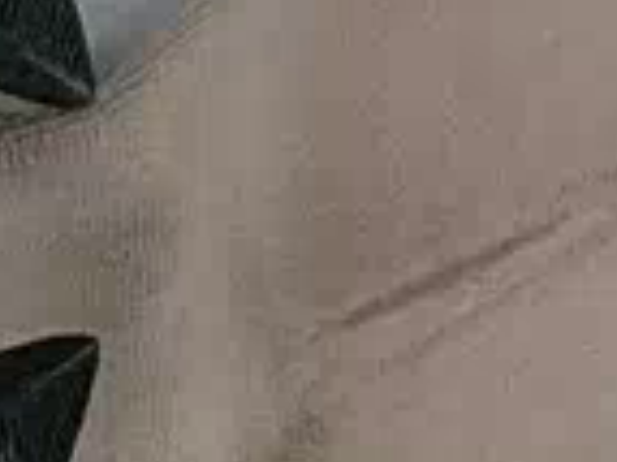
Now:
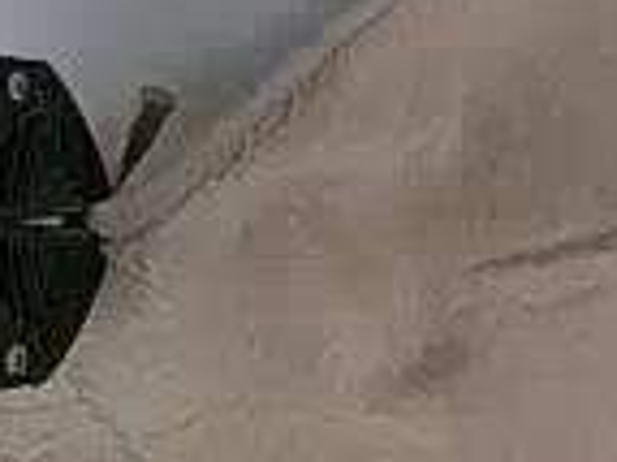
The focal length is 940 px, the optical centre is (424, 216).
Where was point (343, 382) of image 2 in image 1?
out of view
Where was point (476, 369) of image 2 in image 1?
[337, 449]
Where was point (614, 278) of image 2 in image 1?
[455, 324]
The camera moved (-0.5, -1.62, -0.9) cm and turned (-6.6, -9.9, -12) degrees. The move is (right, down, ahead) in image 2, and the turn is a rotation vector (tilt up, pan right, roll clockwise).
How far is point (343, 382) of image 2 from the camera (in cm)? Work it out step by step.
Same point in image 1: out of view, so can't triangulate
Depth by eye ≈ 36.0 cm
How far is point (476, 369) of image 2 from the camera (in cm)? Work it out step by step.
Same point in image 1: (337, 449)
Lens distortion: small
Corrected for the turn = (337, 449) rotated by (6.6, 9.9, 12) degrees = (465, 331)
Shift in y = 331 - 369 = -38 px
Pixels from centre = 331 - 216 = 115 px
Depth = (focal length × move down - pixels from centre × move ahead) / shift = (940 × (-1.62) - 115 × (-0.9)) / (-38) = (-1522.8 - (-103.5)) / (-38) = -1419.3 / (-38) = 37.4 cm
